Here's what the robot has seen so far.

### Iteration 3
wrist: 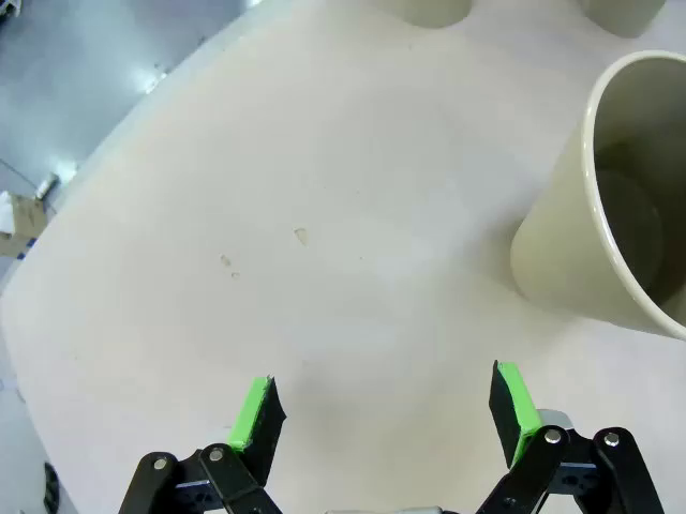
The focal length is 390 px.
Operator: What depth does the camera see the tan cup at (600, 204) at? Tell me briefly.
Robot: Somewhere near 78 millimetres.
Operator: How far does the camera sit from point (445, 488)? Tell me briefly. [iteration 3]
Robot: It's 222 millimetres away.

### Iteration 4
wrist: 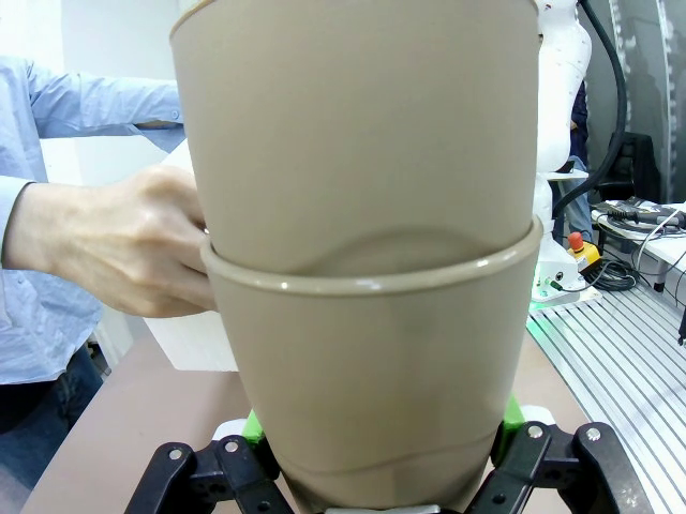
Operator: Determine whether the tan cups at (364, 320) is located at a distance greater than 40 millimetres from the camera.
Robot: Yes.
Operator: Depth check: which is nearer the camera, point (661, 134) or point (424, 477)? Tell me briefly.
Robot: Point (424, 477) is in front.

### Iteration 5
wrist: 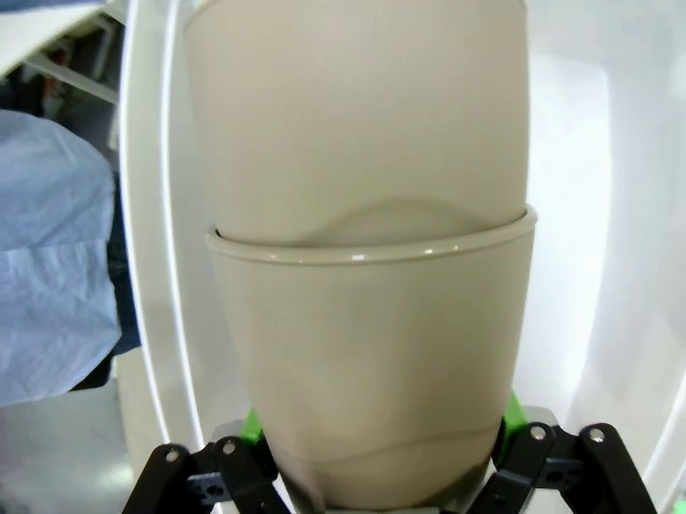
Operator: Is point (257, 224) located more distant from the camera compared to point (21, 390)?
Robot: No.
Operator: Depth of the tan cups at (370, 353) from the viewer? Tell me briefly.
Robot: Estimated at 66 millimetres.
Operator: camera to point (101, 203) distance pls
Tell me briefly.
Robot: Estimated at 438 millimetres.
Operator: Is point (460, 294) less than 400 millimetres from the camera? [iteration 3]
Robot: Yes.

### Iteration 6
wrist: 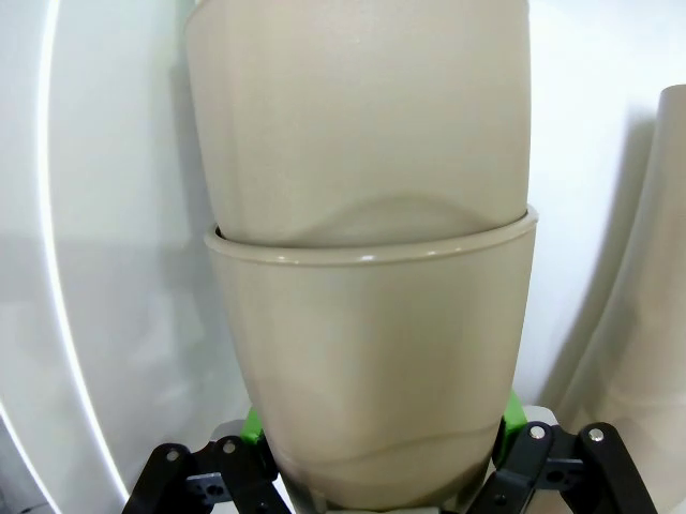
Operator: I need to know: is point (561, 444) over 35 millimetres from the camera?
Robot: Yes.
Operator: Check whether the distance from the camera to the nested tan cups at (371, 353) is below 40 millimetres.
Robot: No.

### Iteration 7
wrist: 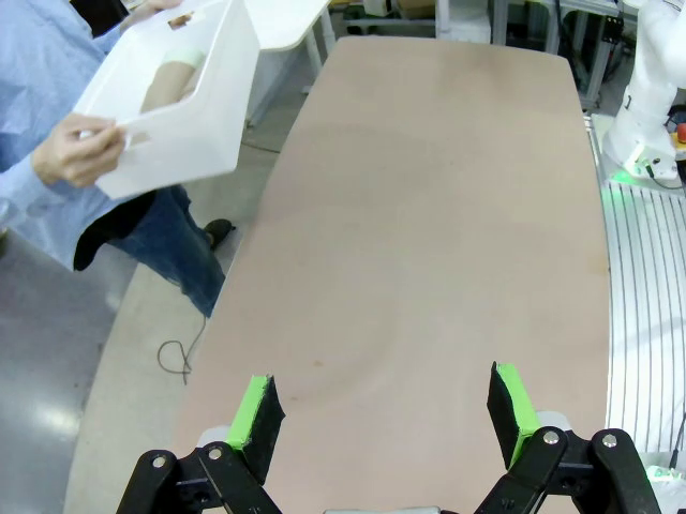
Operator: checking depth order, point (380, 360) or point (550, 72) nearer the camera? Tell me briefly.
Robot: It looks like point (380, 360) is nearer.
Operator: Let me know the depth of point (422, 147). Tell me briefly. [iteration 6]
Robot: Estimated at 57 millimetres.
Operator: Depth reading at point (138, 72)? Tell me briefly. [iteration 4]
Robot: That's 2121 millimetres.
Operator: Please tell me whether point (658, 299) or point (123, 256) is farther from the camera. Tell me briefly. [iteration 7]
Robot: Point (123, 256) lies farther out.
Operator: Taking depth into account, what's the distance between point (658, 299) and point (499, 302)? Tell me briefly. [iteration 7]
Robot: That's roughly 419 millimetres.
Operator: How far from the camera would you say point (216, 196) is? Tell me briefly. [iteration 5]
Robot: Somewhere near 70 millimetres.
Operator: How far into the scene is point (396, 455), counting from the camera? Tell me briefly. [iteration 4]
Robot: 75 millimetres from the camera.
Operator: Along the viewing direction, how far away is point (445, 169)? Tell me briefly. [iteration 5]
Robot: Around 59 millimetres.
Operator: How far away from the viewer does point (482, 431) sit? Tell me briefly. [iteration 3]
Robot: 223 millimetres.
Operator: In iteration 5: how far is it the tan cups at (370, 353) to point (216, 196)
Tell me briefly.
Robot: Straight line: 40 millimetres.
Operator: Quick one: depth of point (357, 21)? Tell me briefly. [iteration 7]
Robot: The camera is 2347 millimetres from point (357, 21).
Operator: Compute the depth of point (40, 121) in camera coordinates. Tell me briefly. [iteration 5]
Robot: Maybe 378 millimetres.
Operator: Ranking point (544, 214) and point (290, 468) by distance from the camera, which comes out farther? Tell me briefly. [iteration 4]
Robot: point (544, 214)
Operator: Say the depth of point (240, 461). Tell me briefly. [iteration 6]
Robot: Point (240, 461) sits about 87 millimetres away.
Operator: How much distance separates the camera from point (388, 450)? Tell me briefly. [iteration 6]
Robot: About 76 millimetres from the camera.
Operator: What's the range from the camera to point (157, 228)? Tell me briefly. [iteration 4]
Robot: 180 millimetres from the camera.
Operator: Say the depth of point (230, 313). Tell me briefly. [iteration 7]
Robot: Roughly 592 millimetres.
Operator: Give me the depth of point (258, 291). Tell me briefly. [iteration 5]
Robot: 68 millimetres or so.
